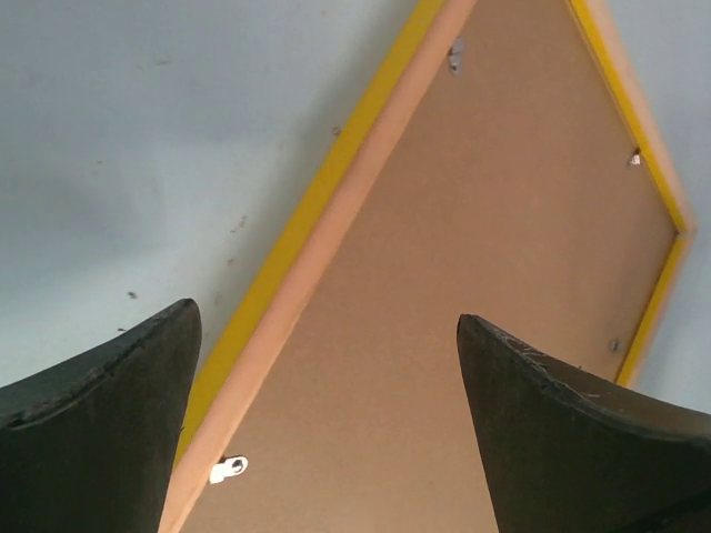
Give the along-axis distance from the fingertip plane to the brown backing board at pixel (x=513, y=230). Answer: 11.6 cm
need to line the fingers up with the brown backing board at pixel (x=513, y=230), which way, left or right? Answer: right
